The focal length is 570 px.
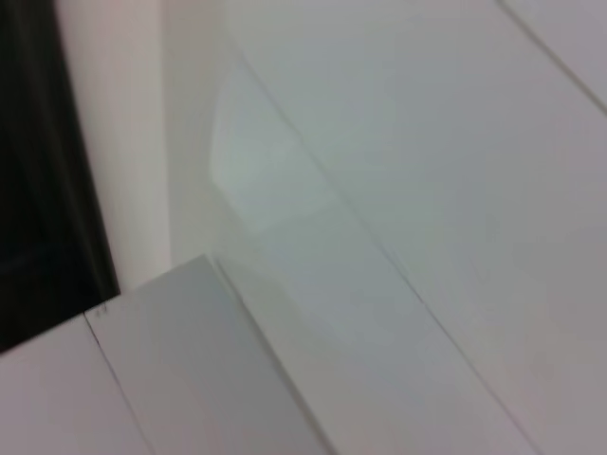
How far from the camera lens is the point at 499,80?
0.526m

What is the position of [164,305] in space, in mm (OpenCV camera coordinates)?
(-412, 215, 1635)

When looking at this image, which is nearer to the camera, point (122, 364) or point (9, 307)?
point (122, 364)

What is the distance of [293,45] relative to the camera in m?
0.792

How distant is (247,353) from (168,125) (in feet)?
2.120

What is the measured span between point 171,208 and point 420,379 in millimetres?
1181

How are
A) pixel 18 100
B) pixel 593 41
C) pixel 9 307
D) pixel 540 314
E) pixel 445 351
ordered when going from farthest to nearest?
pixel 9 307, pixel 18 100, pixel 445 351, pixel 540 314, pixel 593 41

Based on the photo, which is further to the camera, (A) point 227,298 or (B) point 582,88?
(A) point 227,298

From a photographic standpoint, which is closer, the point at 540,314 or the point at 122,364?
the point at 540,314

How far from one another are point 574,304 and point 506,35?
0.261 m

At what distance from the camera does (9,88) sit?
11.088 feet

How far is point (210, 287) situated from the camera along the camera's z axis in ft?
5.476

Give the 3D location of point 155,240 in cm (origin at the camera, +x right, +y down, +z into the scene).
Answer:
(-61.2, 4.1, 227.7)

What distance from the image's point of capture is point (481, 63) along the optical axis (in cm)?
53.6

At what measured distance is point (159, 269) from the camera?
2.439 metres

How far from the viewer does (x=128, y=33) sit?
145.3 centimetres

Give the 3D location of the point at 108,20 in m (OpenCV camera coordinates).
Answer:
(-0.549, -0.573, 1.582)

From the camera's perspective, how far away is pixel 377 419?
3.528ft

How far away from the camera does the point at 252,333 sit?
63.38 inches

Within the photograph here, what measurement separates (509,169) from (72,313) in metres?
4.744

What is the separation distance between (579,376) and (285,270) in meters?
0.636

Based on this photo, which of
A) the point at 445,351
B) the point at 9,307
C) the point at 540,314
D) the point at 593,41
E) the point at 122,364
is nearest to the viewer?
the point at 593,41

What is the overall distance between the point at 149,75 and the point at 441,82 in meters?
1.044
